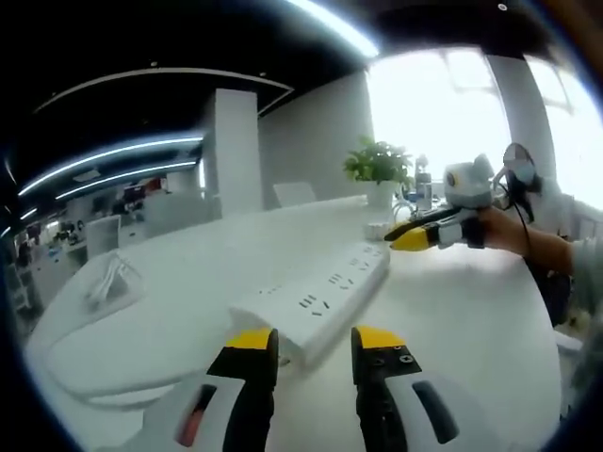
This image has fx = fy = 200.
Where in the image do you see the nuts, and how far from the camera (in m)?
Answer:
This photo doesn't show any nuts.
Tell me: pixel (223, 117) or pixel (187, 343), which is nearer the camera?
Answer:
Pixel (187, 343) is closer.
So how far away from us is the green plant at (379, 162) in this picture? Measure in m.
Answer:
Roughly 0.86 m from the viewpoint.
